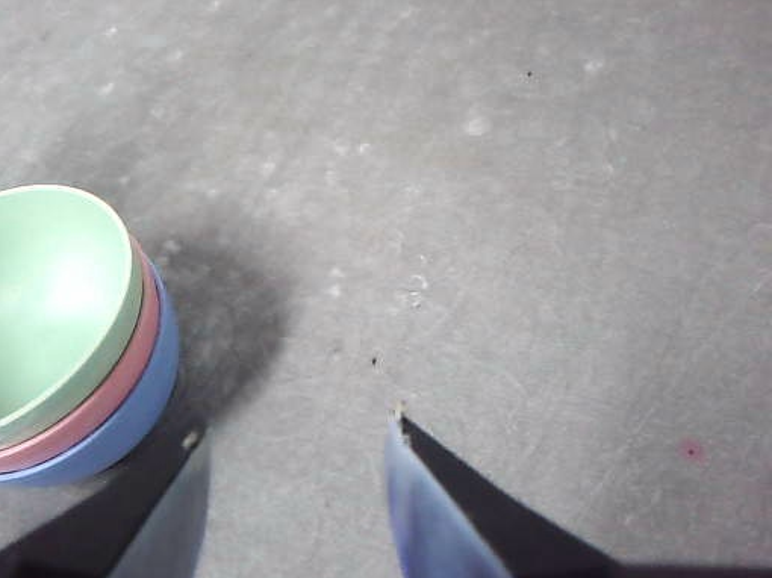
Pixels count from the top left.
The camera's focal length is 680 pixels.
Which vertical edge of the picture, left or right, is furthest from the red bowl seen at (108, 400)?

right

With x growing to the right, is centre_x minus the blue bowl seen at (114, 445)'s x greater than zero?

yes

